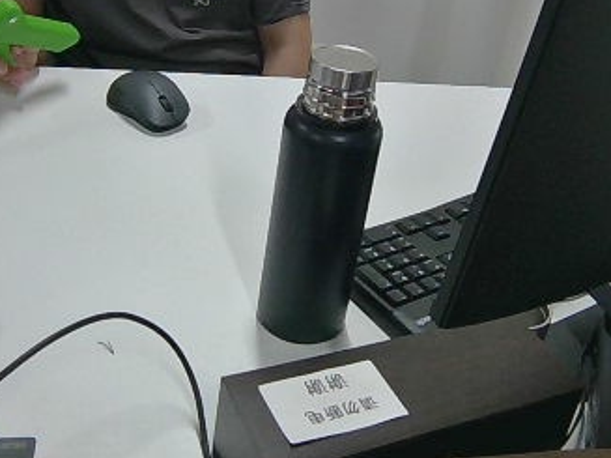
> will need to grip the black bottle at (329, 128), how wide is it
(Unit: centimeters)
6.6 centimeters
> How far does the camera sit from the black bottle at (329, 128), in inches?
22.9 inches
